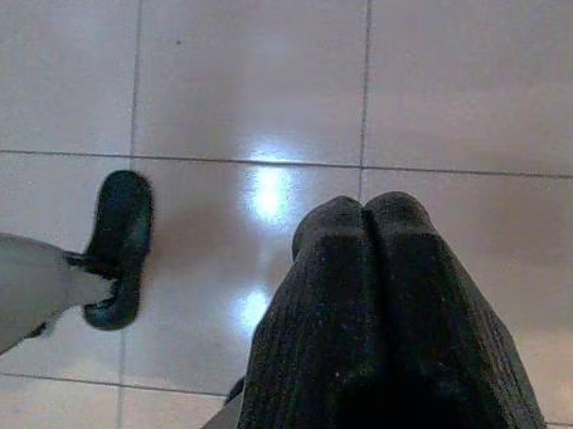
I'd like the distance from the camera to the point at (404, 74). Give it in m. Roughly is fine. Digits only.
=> 0.60
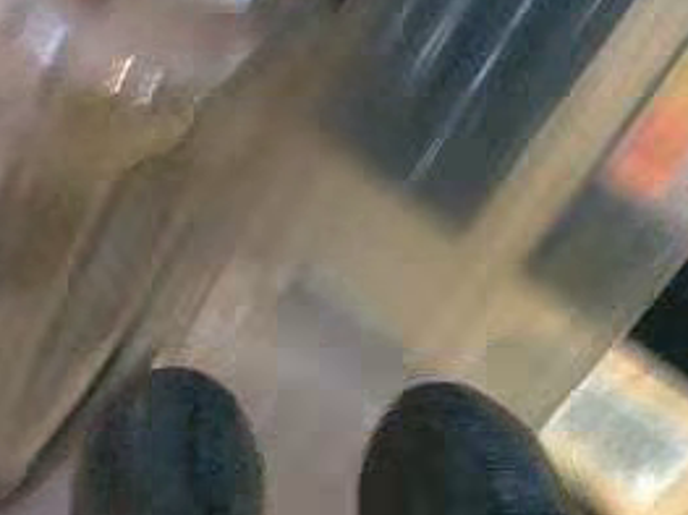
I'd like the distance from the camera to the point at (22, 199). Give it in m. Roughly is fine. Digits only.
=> 0.15
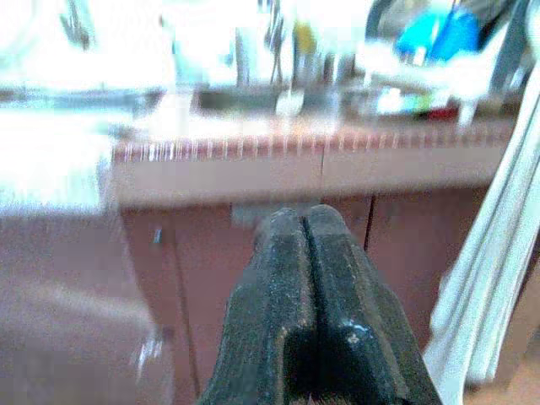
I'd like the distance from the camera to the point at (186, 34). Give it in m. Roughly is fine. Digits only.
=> 0.87
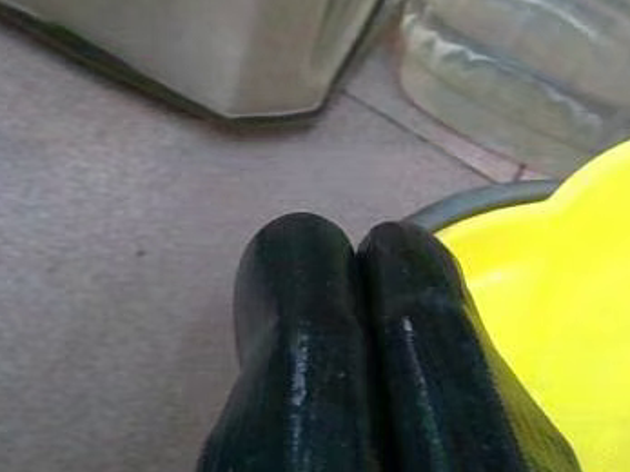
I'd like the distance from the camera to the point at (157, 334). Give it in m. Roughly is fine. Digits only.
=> 0.14
